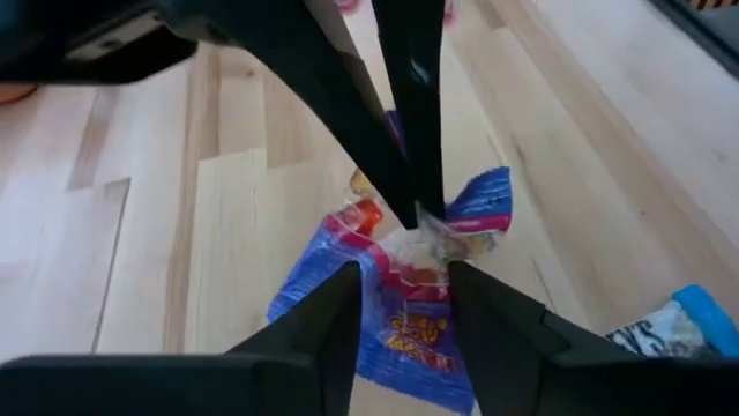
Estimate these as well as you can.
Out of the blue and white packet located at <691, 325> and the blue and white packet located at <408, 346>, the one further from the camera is the blue and white packet located at <691, 325>.
